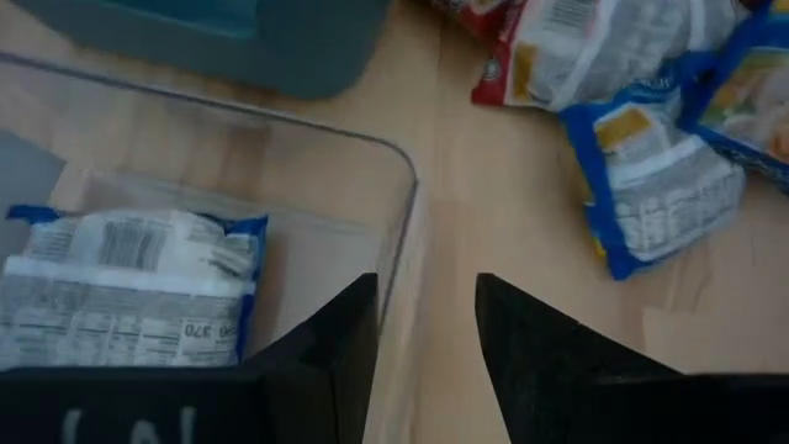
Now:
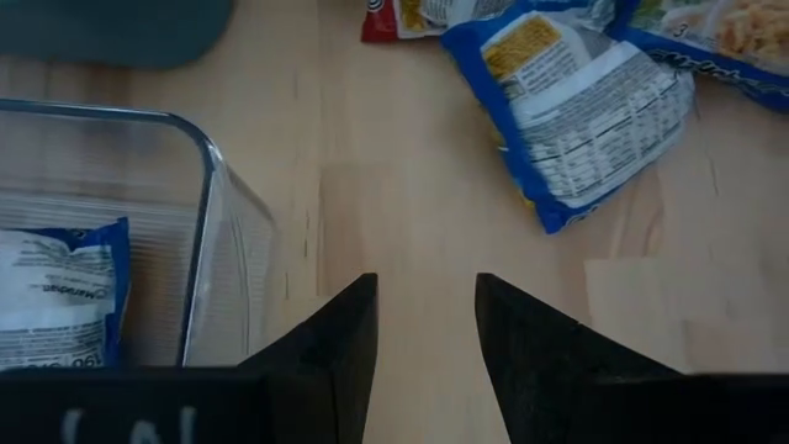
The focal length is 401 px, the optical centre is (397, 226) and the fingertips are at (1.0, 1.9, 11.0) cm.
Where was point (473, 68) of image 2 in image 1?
[583, 137]
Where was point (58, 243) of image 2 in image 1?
[217, 227]
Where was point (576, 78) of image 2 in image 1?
[661, 157]
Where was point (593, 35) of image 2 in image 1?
[668, 126]
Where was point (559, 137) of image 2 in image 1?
[641, 200]
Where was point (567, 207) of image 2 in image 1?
[636, 260]
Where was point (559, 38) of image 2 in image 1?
[649, 125]
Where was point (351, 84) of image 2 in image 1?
[459, 136]
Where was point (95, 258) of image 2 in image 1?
[245, 245]
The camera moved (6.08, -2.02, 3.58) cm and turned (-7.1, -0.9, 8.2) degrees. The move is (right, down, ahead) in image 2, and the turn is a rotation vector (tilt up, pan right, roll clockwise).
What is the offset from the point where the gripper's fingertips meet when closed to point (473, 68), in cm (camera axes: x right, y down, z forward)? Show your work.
Same point in image 1: (583, 137)
Lens distortion: small
Without the rotation = (583, 137) rotated by (7.1, 0.9, -8.2) degrees = (579, 55)
Disparity in x = 579 − 473 = 106 px
Pixels from centre = 579 − 397 = 182 px
Depth = (focal length × move right − pixels from centre × move ahead) ÷ disparity = (401 × 6.08 − 182 × 3.58) ÷ 106 = (2438.08 − 651.56) ÷ 106 = 1786.52 ÷ 106 = 16.9 cm
Right of the camera = (x − centre x) × depth ÷ focal length = (473 − 397) × 16.9 ÷ 401 = 3.2 cm
Down from the camera = (y − centre y) × depth ÷ focal length = (68 − 226) × 16.9 ÷ 401 = -6.7 cm
From the fingertips = (right, down, depth) − fingertips = (3.2, -6.7, 16.9) − (1.0, 1.9, 11.0) = (2.2, -8.6, 5.9) cm
Between the fingers? no
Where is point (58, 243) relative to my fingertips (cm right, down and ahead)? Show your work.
Same point in image 1: (217, 227)
Lens distortion: small
Without the rotation = (217, 227) rotated by (7.1, 0.9, -8.2) degrees = (222, 203)
Disparity in x = 222 − 58 = 164 px
Pixels from centre = 222 − 397 = -175 px
Depth = (focal length × move right − pixels from centre × move ahead) ÷ disparity = (401 × 6.08 − (-175) × 3.58) ÷ 164 = (2438.08 − (-626.5)) ÷ 164 = 3064.58 ÷ 164 = 18.7 cm
Right of the camera ≈ -16.1 cm
Down from the camera ≈ 0.8 cm
From the fingertips = (right, down, depth) − fingertips = (-16.1, 0.8, 18.7) − (1.0, 1.9, 11.0) = (-17.1, -1.1, 7.7) cm
Between the fingers? no
